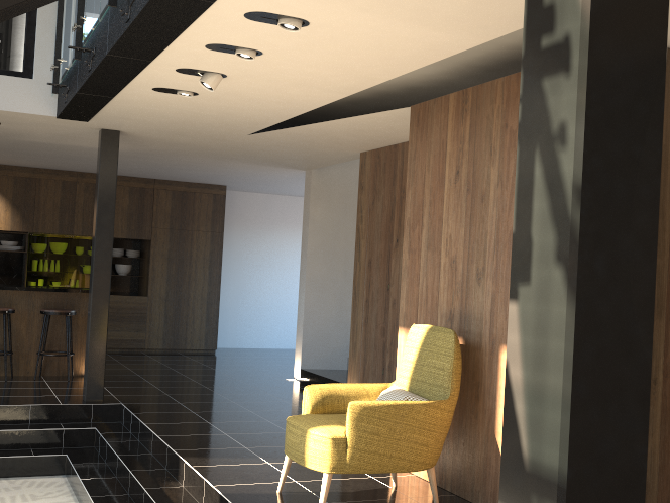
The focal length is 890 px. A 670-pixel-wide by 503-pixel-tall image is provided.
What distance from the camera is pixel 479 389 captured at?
562 centimetres

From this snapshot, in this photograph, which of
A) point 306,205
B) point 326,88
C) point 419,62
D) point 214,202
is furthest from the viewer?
point 214,202

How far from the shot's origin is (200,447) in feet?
22.8

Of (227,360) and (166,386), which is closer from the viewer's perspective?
(166,386)

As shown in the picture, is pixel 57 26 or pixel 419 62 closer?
pixel 419 62

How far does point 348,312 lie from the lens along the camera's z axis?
37.9ft

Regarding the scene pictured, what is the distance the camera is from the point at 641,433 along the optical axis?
1432mm

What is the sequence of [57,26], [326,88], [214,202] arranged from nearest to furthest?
[326,88]
[57,26]
[214,202]

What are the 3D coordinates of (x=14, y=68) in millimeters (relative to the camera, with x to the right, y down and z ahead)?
(-9330, -5344, 26597)

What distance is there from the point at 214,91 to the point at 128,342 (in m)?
8.00

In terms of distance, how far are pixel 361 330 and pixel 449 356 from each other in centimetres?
379

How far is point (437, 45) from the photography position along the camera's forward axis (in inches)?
195

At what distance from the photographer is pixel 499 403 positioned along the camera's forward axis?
540cm

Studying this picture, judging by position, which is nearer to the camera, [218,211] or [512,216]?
[512,216]

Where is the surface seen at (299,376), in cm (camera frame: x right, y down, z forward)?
(-45, 159, 1143)

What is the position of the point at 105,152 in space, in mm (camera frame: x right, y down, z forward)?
(-2265, -983, 8971)

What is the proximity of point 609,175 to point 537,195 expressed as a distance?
13 cm

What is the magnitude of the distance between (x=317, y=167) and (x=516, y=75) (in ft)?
19.2

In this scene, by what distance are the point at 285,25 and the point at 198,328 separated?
1012 centimetres

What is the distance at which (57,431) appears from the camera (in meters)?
8.40

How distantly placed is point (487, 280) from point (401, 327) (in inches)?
48.4

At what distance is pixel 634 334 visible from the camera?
1427 millimetres

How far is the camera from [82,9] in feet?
20.6
